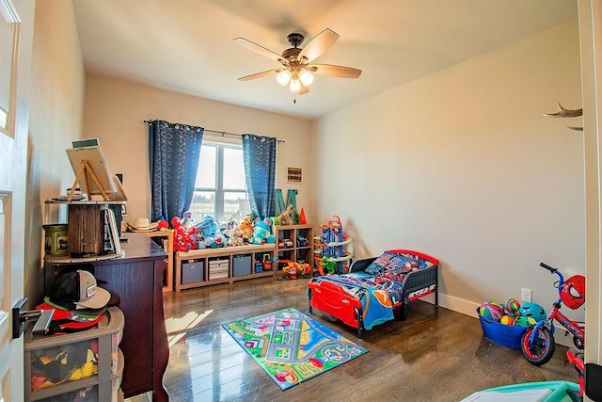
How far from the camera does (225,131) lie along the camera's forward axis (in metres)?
4.45

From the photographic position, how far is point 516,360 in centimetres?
219

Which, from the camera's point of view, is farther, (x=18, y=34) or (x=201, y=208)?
(x=201, y=208)

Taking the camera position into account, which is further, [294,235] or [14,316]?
[294,235]

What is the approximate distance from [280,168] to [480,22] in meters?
3.35

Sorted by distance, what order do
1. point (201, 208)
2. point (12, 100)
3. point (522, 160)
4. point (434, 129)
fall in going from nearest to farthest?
point (12, 100) < point (522, 160) < point (434, 129) < point (201, 208)

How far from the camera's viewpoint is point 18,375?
760mm

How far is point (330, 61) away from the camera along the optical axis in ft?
10.1

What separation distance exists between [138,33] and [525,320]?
4164 mm

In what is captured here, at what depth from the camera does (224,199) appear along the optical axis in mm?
4609

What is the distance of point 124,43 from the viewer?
2.75 meters

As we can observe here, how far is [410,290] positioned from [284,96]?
300 centimetres

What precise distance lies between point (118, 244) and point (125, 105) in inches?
118

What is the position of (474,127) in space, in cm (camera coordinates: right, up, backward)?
(182, 77, -298)

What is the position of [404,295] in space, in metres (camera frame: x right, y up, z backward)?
(1.04, -0.94, -2.86)

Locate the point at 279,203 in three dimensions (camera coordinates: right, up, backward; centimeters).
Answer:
(-37, -5, -495)

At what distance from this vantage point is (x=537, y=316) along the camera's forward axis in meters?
2.37

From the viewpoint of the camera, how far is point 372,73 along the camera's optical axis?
3.35 m

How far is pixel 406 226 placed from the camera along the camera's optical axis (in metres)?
3.62

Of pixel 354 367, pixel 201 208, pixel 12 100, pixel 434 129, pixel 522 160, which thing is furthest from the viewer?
pixel 201 208

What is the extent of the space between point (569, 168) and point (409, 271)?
5.46 feet

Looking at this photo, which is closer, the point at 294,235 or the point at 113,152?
the point at 113,152

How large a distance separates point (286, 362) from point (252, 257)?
226 cm
